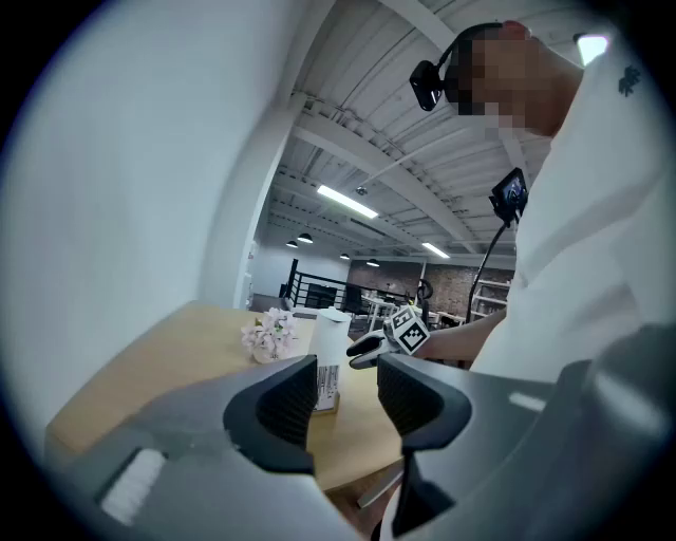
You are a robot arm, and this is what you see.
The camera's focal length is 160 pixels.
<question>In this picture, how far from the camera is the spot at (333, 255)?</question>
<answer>182.3in</answer>
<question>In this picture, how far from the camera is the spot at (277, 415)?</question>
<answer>2.4in</answer>
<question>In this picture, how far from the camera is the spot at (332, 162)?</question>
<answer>92.9in</answer>
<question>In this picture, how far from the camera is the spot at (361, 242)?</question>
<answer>185.4in</answer>
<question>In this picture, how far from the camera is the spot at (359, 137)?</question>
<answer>67.1in</answer>
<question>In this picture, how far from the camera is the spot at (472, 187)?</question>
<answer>79.4in</answer>
